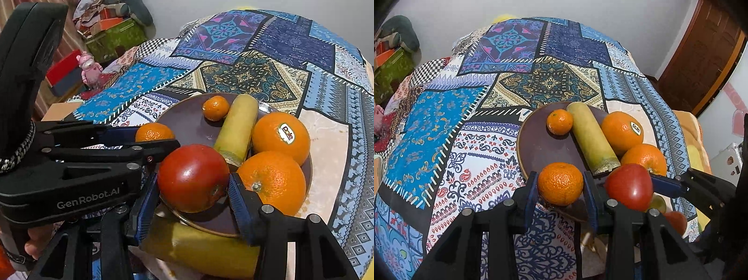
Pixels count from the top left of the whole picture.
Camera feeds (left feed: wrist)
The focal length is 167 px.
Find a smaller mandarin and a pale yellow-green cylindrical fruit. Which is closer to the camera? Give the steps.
Smaller mandarin: at (215, 108), depth ~ 19.9 cm
Pale yellow-green cylindrical fruit: at (237, 128), depth ~ 17.0 cm
Comparison: 17.0 < 19.9
Answer: pale yellow-green cylindrical fruit
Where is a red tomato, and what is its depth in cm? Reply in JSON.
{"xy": [193, 182], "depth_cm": 9.3}
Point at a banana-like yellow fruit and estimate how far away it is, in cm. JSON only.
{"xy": [204, 251], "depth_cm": 10.2}
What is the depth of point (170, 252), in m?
0.103
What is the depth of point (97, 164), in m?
0.072
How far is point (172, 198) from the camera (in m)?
0.096
